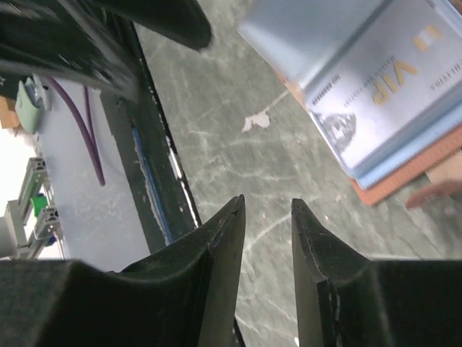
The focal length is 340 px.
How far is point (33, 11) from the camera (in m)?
0.125
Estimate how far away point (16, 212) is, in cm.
89.2
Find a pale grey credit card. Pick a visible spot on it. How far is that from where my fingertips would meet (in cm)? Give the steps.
Where the fingertips would meet: pixel (266, 205), depth ≈ 14.9 cm
Pale grey credit card: pixel (409, 60), depth ≈ 16.8 cm
Forward = object depth - fingertip depth = 16.8 - 14.9 = 1.9 cm
Right of the fingertips ≈ 7.1 cm
Down from the fingertips ≈ -7.0 cm
Straight-line distance = √(forward² + right² + down²) = √(1.9² + 7.1² + (-7.0)²) = 10.1 cm
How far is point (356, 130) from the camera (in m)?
0.193
